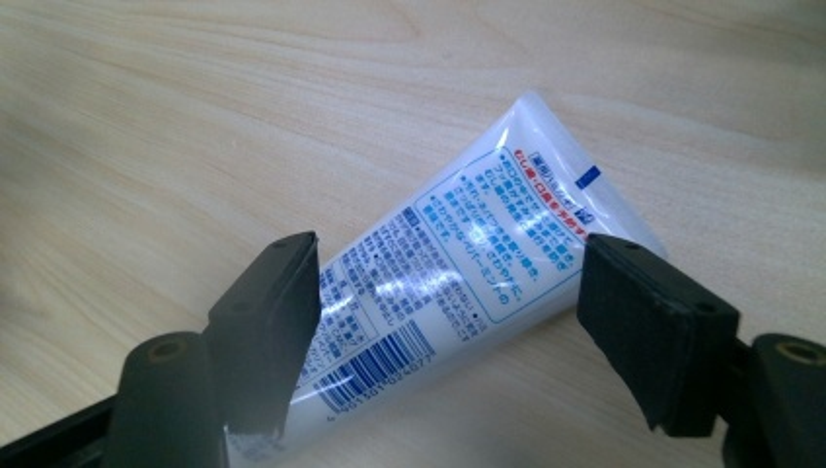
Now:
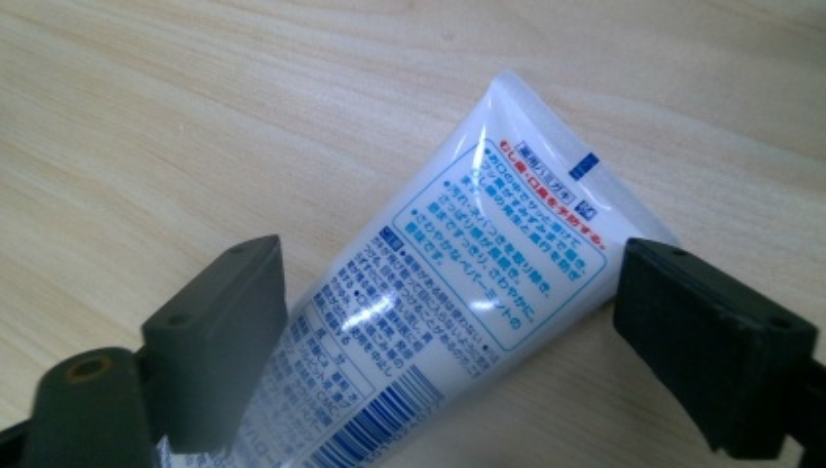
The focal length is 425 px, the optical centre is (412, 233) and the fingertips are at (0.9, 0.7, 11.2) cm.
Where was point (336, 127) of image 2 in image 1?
[357, 136]
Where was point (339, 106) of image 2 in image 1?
[360, 118]
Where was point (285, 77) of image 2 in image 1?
[316, 97]
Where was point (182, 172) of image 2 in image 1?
[234, 179]
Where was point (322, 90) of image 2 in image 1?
[345, 106]
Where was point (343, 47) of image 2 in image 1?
[363, 70]
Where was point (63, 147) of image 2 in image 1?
[142, 164]
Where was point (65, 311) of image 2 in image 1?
[140, 297]
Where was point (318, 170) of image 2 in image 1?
[343, 172]
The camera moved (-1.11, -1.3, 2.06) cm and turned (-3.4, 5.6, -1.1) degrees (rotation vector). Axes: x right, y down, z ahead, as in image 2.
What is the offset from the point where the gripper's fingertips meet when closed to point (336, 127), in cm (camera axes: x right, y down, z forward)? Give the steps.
Same point in image 1: (357, 136)
Lens distortion: small
With the camera's turn undone = (357, 136) rotated by (3.4, -5.6, 1.1) degrees = (315, 106)
Disparity in x = 315 - 336 = -21 px
Pixels from centre = 315 - 412 = -97 px
Depth = (focal length * move right - pixels from centre * move ahead) / disparity = (425 * (-1.11) - (-97) * 2.06) / (-21) = (-471.75 - (-199.82)) / (-21) = -271.93 / (-21) = 12.9 cm
Right of the camera = (x - centre x) * depth / focal length = (336 - 412) * 12.9 / 425 = -2.3 cm
Down from the camera = (y - centre y) * depth / focal length = (127 - 233) * 12.9 / 425 = -3.2 cm
Offset = (right, down, depth) - fingertips = (-2.3, -3.2, 12.9) - (0.9, 0.7, 11.2) = (-3.2, -3.9, 1.7) cm
Between the fingers? no
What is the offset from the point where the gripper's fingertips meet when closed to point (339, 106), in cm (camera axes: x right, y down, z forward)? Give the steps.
Same point in image 1: (360, 118)
Lens distortion: small
With the camera's turn undone = (360, 118) rotated by (3.4, -5.6, 1.1) degrees = (318, 87)
Disparity in x = 318 - 339 = -21 px
Pixels from centre = 318 - 412 = -94 px
Depth = (focal length * move right - pixels from centre * move ahead) / disparity = (425 * (-1.11) - (-94) * 2.06) / (-21) = (-471.75 - (-193.64)) / (-21) = -278.11 / (-21) = 13.2 cm
Right of the camera = (x - centre x) * depth / focal length = (339 - 412) * 13.2 / 425 = -2.3 cm
Down from the camera = (y - centre y) * depth / focal length = (106 - 233) * 13.2 / 425 = -3.9 cm
Offset = (right, down, depth) - fingertips = (-2.3, -3.9, 13.2) - (0.9, 0.7, 11.2) = (-3.2, -4.6, 2.0) cm
Between the fingers? no
